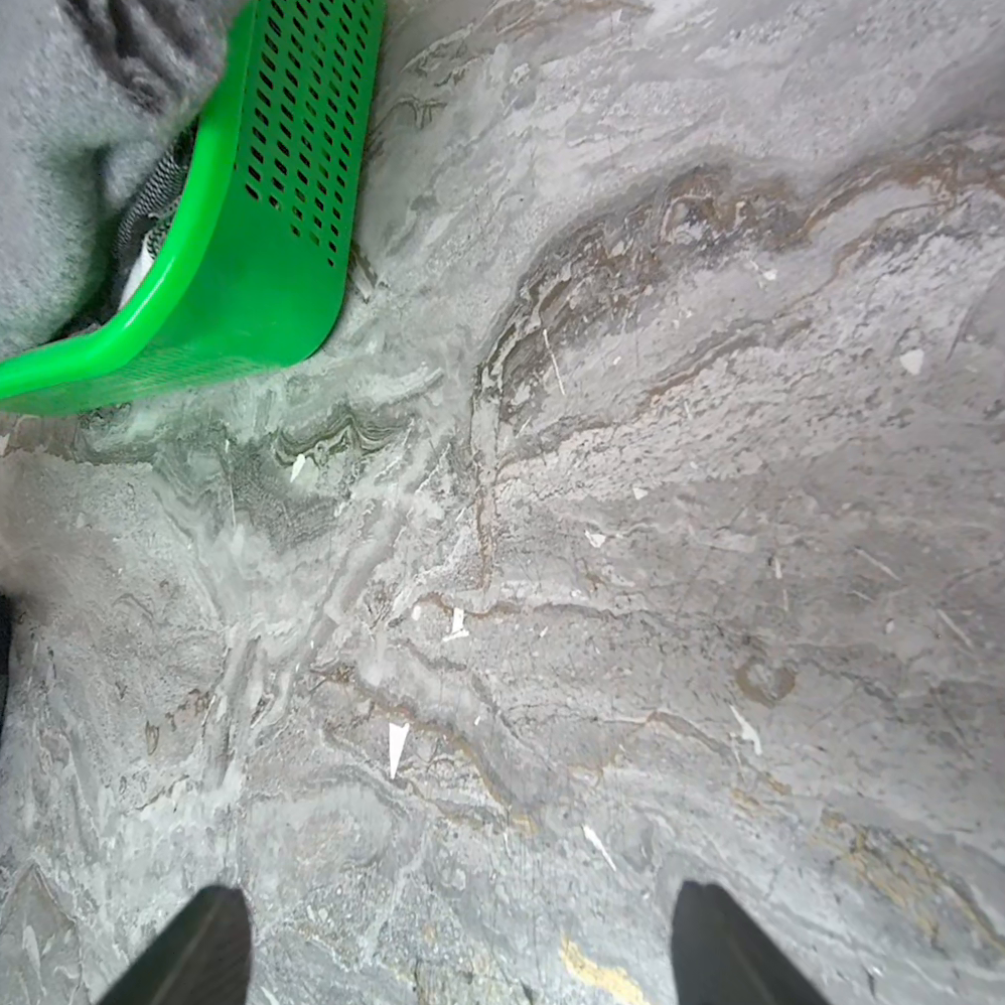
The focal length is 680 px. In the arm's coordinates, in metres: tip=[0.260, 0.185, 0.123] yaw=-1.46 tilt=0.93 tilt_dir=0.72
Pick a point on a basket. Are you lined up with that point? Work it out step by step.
Basket: at (270, 201)
Where the gripper would land if lowered vertically: (737, 834)
Offset right in the picture: about -0.142 m
Offset up in the picture: about 0.212 m
Picture right, in the arm's axes = (cos(yaw), sin(yaw)) = (cos(-1.46), sin(-1.46)) = (0.111, -0.994)
Picture up, in the arm's axes = (-sin(yaw), cos(yaw)) = (0.994, 0.111)
Move = offset right * picture right + offset up * picture up = -0.142 * (0.111, -0.994) + 0.212 * (0.994, 0.111) = (0.195, 0.165) m
Goal = tip + move = (0.260, 0.185) + (0.195, 0.165) = (0.455, 0.350) m
Length of the move = sqrt(0.195^2 + 0.165^2) = 0.255 m
Lined up (within 0.02 m)? 0.255 >= 0.02, so no
